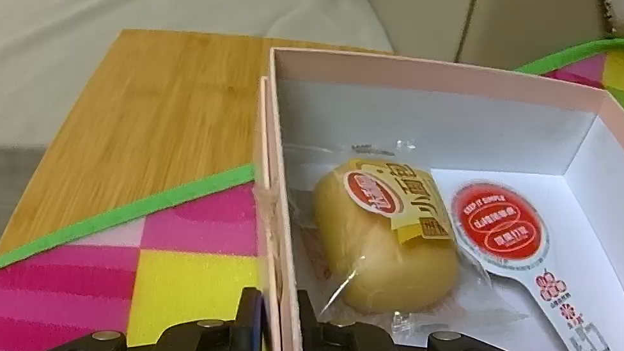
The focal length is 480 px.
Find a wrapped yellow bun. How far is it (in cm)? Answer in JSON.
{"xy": [378, 263], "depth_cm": 16.3}
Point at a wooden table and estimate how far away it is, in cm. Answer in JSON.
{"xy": [155, 123], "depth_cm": 27.4}
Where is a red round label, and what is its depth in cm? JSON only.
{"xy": [503, 228], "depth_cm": 20.1}
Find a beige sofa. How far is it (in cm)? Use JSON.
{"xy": [14, 20], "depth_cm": 49.6}
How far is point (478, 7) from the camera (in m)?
0.339
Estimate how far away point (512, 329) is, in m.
0.170
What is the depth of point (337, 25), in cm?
54.0
